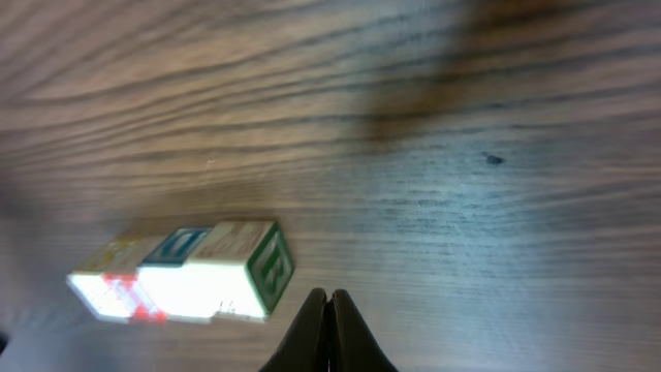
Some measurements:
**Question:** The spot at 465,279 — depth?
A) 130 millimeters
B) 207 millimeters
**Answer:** A

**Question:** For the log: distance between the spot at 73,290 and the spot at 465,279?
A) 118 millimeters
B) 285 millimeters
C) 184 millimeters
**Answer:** B

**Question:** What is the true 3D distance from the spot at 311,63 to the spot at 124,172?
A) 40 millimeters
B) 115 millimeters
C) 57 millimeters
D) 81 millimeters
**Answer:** B

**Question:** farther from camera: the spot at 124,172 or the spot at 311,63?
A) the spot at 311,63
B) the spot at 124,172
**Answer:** B

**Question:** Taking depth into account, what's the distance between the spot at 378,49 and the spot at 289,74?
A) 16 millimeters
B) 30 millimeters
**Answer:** B

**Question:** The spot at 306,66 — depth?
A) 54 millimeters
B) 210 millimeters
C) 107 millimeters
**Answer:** C

